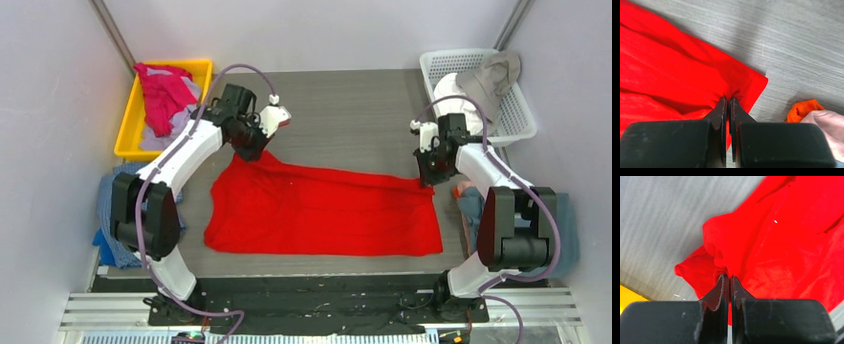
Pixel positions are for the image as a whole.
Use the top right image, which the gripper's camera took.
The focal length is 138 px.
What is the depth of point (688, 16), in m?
0.151
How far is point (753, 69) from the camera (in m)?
0.176
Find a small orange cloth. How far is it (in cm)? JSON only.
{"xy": [802, 108], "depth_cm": 18.4}
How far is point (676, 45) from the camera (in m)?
0.159
